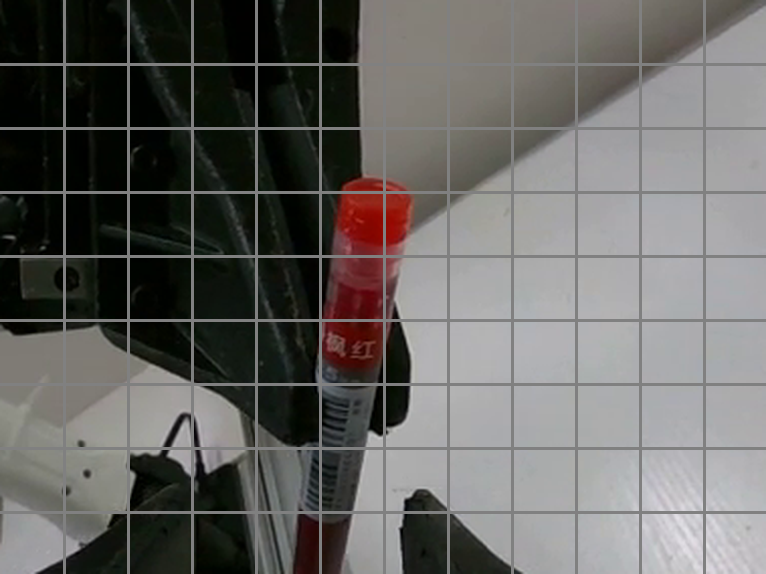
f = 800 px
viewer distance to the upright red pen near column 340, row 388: 11.7 cm
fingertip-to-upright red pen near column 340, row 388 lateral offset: 0.8 cm to the right
